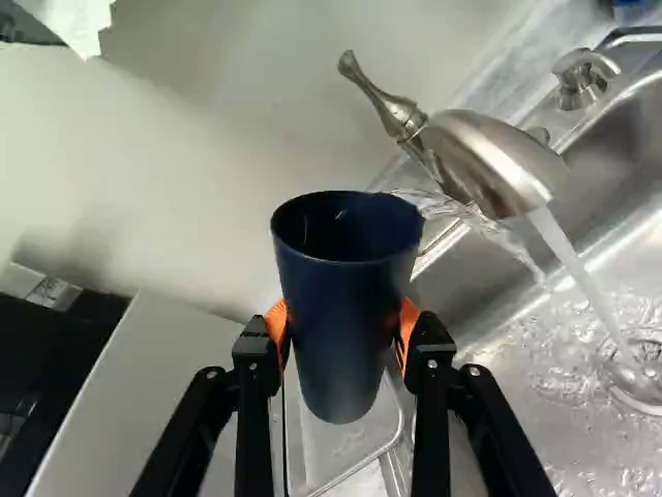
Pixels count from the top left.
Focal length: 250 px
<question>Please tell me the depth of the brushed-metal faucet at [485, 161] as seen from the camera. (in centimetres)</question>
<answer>approximately 16 cm</answer>
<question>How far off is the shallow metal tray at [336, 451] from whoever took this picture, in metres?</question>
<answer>approximately 0.36 m</answer>
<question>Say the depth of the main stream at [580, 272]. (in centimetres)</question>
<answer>approximately 19 cm</answer>
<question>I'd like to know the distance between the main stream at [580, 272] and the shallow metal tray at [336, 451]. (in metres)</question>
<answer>approximately 0.38 m</answer>
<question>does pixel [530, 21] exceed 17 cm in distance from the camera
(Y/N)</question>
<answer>Y</answer>
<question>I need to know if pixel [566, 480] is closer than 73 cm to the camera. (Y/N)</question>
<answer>Y</answer>
